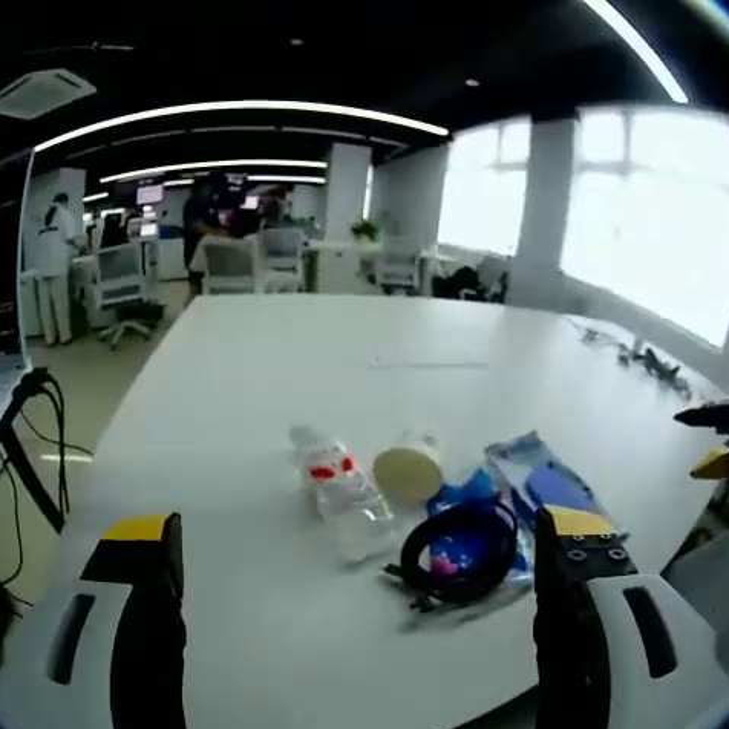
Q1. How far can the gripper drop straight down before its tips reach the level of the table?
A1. roughly 16.8 centimeters

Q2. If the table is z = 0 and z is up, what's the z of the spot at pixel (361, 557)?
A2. roughly 0.0 centimeters

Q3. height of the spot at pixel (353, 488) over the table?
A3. roughly 5.0 centimeters

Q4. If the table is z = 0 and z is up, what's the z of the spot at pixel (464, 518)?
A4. roughly 2.4 centimeters

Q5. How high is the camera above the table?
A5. roughly 26.9 centimeters

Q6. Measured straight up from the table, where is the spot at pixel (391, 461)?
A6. roughly 4.6 centimeters

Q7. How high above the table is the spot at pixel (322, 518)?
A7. roughly 0.0 centimeters

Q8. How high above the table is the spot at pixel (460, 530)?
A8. roughly 1.6 centimeters

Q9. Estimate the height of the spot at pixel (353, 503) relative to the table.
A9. roughly 2.9 centimeters

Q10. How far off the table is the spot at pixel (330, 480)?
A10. roughly 5.2 centimeters

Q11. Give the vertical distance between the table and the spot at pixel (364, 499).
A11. roughly 3.8 centimeters

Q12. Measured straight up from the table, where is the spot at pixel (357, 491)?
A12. roughly 4.8 centimeters

